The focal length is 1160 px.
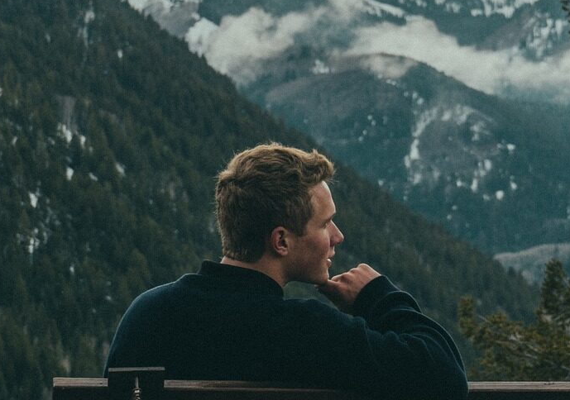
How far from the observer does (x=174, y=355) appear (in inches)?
184

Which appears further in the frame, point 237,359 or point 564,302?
point 564,302

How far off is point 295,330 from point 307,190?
541mm

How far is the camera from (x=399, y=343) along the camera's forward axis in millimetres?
4413

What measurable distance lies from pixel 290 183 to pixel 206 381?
83 cm

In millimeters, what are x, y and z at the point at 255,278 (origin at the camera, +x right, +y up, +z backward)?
(-119, -315, -4633)

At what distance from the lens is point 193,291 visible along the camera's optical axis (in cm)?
465

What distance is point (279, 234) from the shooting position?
4.54m

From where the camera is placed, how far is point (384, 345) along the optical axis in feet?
14.5

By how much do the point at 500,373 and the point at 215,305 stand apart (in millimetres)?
21117

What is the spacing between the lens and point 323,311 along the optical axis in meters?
4.43

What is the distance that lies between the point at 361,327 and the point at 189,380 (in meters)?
0.71

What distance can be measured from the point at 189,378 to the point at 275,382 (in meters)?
0.40

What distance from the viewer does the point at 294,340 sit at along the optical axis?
14.7 ft

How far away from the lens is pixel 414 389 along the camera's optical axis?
4.39 metres

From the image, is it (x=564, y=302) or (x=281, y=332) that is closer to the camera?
(x=281, y=332)

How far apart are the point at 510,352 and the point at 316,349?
803 inches

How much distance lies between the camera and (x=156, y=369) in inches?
169

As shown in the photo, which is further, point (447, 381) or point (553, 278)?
point (553, 278)

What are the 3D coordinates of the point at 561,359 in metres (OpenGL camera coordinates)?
(5.09, -2.95, -21.49)

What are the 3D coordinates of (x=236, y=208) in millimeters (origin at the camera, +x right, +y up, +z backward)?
(-188, -34, -4490)
